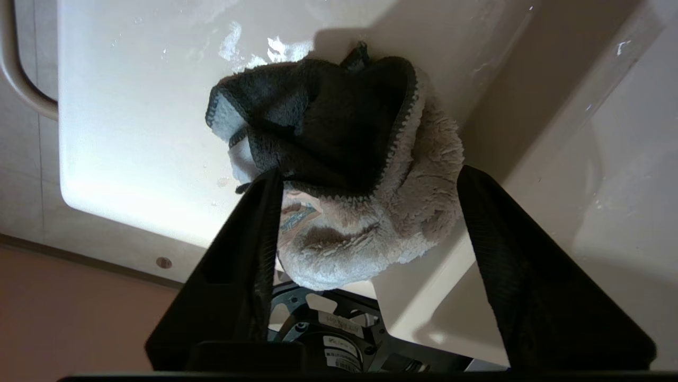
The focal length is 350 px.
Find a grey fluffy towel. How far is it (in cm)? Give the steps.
Position in the image: (345, 123)
Edge pixels: (299, 61), (401, 262)
Span in the image = √((401 − 299)² + (262 − 61)²) = 225 px
Actual span ≈ 10.9 cm
Depth = focal length × actual span ÷ span in the image = 350 × 10.9 ÷ 225 = 17.0 cm
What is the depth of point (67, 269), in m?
1.328
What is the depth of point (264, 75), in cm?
17.6
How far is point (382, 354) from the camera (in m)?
0.324
